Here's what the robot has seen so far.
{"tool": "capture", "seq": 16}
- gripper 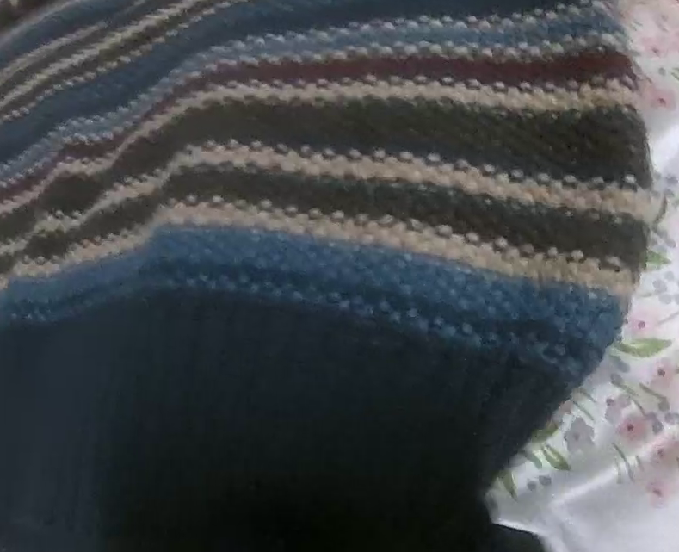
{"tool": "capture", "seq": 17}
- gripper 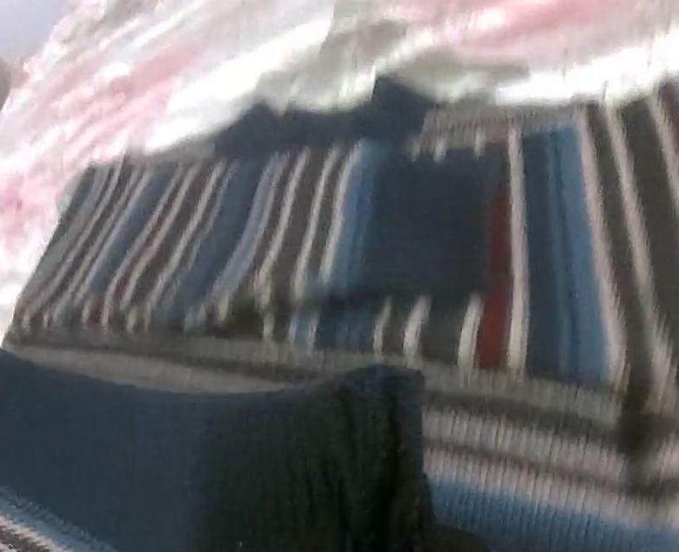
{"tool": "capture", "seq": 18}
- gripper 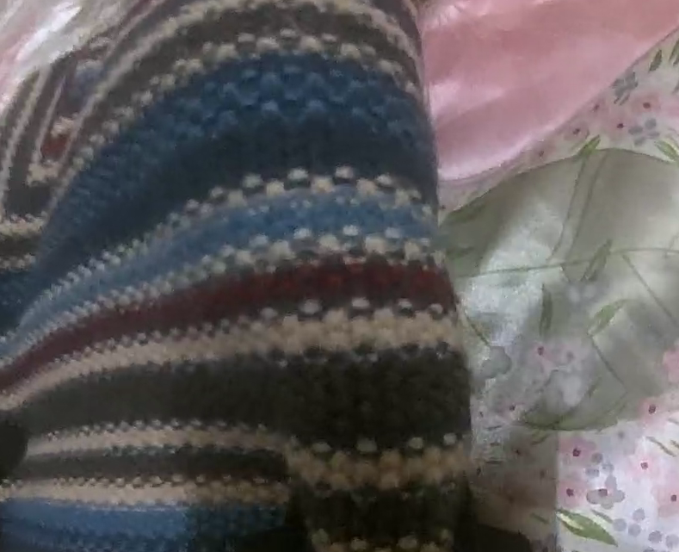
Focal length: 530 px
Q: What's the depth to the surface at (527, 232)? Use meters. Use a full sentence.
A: From the look of it, the surface at (527, 232) is 0.136 m from the camera.
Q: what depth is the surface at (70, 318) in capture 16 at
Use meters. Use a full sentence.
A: From the look of it, the surface at (70, 318) in capture 16 is 0.166 m from the camera.
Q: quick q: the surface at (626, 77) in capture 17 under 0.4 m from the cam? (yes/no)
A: yes
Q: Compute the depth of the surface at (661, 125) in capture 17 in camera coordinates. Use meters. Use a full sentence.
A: The surface at (661, 125) in capture 17 sits 0.227 m from the camera.
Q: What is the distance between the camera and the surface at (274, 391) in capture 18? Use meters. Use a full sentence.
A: The z-distance from the camera to the surface at (274, 391) in capture 18 is 0.095 m.
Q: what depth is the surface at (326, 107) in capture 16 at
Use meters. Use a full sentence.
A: Seen from the camera, the surface at (326, 107) in capture 16 lies at a depth of 0.143 m.
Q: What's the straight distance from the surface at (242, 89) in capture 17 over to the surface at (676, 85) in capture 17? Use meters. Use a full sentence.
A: The estimated distance from the surface at (676, 85) in capture 17 to the surface at (242, 89) in capture 17 is 0.369 m.
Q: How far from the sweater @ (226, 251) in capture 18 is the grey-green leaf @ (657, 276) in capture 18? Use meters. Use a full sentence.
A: distance from the grey-green leaf @ (657, 276) in capture 18 to the sweater @ (226, 251) in capture 18 is roughly 0.102 m
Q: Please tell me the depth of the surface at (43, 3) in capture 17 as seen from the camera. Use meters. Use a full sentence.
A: The surface at (43, 3) in capture 17 sits 1.364 m from the camera.
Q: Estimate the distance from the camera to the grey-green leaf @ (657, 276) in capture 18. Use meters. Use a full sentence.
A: The distance from the camera to the grey-green leaf @ (657, 276) in capture 18 is 0.116 m.
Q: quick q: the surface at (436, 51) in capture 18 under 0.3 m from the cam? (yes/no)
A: yes
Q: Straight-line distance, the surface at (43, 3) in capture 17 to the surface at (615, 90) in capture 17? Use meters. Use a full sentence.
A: The surface at (43, 3) in capture 17 and the surface at (615, 90) in capture 17 sit about 1.755 m from each other.
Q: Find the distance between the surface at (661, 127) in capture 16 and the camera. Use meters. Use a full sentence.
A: From where the picture was taken, the surface at (661, 127) in capture 16 is about 0.113 m away.
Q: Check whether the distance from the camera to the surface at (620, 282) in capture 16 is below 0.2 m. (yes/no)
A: yes
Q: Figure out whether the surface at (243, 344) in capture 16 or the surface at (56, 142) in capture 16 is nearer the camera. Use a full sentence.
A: Comparing how far the surface at (56, 142) in capture 16 and the surface at (243, 344) in capture 16 are from the camera, the nearer is the surface at (243, 344) in capture 16.
